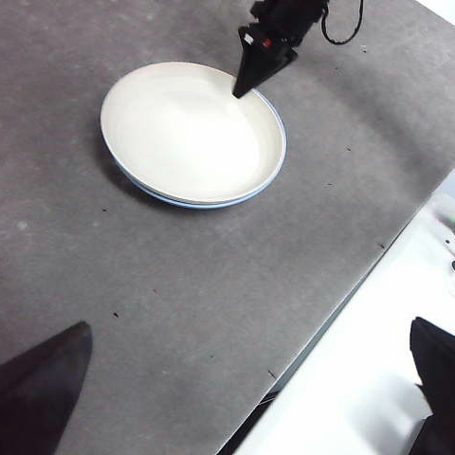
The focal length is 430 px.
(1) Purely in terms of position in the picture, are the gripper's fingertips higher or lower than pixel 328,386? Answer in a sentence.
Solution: The gripper's fingertips are higher in the picture.
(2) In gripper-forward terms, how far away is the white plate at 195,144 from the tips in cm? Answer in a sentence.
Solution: Along the gripper's pointing direction, the white plate at 195,144 lies ahead of the fingertips by 43.0 cm.
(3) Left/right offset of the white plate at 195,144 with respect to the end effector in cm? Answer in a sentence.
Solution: The side-to-side move that centers the gripper on the white plate at 195,144 is 7.1 cm to the left.
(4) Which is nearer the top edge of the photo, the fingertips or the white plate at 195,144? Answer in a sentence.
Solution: The white plate at 195,144 is closer to the top edge than the fingertips.
